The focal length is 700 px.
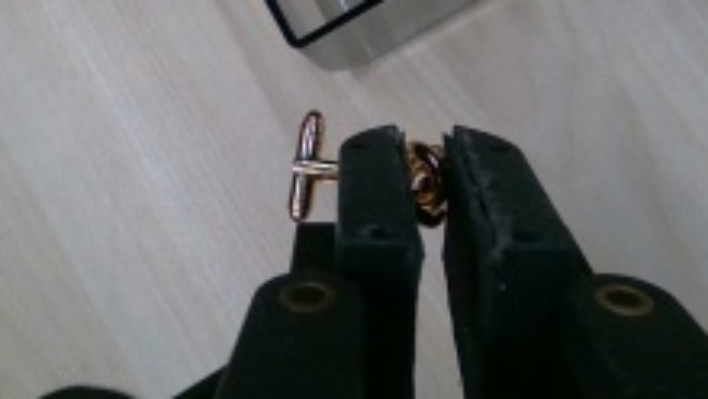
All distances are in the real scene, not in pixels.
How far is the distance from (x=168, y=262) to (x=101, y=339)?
2.9 cm

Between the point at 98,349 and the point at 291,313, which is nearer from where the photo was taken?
the point at 291,313

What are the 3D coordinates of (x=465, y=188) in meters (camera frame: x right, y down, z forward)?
(0.014, -0.002, 0.088)

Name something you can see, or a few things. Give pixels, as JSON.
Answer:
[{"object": "gold cufflink", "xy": [316, 168]}]

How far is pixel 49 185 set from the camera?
20.0 centimetres

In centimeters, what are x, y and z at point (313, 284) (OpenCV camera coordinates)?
(-0.4, 0.9, 7.4)

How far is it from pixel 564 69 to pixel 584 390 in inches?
5.28

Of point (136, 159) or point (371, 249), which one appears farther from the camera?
point (136, 159)

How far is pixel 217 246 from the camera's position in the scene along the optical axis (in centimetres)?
19.4

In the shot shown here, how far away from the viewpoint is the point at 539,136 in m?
0.182

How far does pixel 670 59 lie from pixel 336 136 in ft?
0.294

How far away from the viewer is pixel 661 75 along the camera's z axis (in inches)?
7.00

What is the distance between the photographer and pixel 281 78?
0.191 meters

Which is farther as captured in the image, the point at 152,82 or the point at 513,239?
the point at 152,82

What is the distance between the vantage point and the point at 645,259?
17.9 centimetres

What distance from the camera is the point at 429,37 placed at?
0.610ft

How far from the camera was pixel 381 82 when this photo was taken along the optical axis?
0.188 meters

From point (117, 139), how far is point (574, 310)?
159mm
